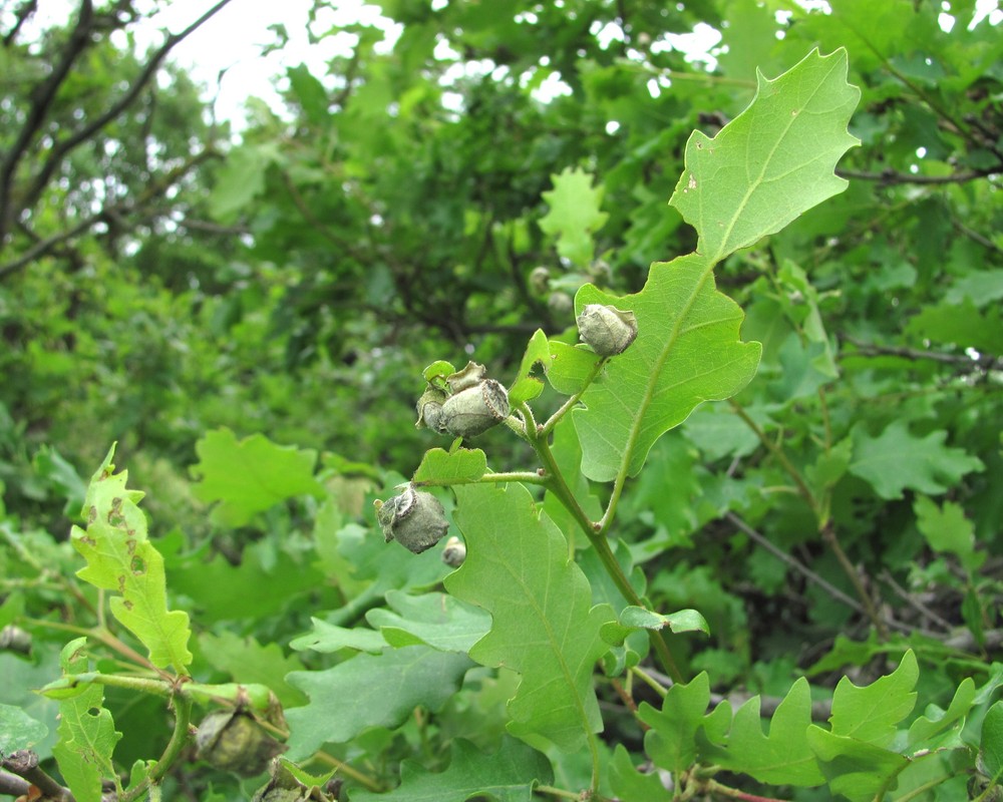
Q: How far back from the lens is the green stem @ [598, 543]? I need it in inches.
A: About 13.0 inches from the camera.
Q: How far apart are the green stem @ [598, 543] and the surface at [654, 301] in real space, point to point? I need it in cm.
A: 5.9 centimeters or so.
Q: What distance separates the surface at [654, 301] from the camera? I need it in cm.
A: The camera is 31.9 centimeters from the surface at [654, 301].
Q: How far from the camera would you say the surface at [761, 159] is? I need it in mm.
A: 311 millimeters.
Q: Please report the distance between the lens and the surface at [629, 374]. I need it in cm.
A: Its depth is about 32.5 centimeters.
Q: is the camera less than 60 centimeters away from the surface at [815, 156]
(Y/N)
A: Y
